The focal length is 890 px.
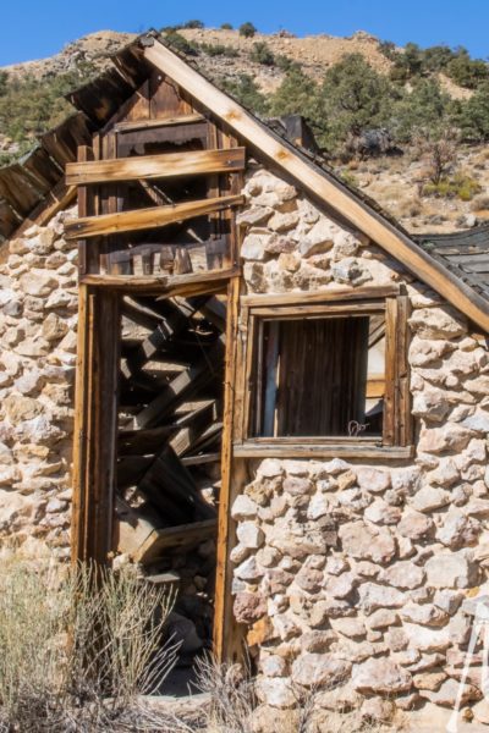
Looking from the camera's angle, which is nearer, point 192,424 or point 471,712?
point 471,712

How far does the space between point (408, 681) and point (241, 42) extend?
5699cm

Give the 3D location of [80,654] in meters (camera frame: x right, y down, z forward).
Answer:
(-1.16, 2.04, 6.30)

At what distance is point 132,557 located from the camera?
29.4 feet

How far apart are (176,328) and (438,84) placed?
34944 millimetres

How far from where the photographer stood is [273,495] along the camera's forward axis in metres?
6.55

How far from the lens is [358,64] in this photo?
42469mm

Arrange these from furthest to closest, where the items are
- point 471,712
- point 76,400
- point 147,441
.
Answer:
1. point 147,441
2. point 76,400
3. point 471,712

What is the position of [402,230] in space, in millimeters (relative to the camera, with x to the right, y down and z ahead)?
(1102, -949, 6191)

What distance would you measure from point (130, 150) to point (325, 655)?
423 centimetres

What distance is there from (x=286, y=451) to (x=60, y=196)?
3.10 m

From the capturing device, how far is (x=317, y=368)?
8344 millimetres

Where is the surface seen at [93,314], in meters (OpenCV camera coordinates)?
(-1.26, -0.43, 7.42)

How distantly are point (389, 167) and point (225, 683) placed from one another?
25369 millimetres

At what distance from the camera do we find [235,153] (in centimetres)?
675

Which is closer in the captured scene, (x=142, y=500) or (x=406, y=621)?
(x=406, y=621)

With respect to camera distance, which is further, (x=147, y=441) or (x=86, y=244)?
(x=147, y=441)

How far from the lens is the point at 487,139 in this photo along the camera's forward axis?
31891 mm

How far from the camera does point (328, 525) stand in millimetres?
6305

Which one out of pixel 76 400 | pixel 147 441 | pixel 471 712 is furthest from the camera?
pixel 147 441

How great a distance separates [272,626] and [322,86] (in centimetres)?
3968

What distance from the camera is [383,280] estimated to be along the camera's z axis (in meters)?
6.30

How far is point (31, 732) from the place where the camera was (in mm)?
5559
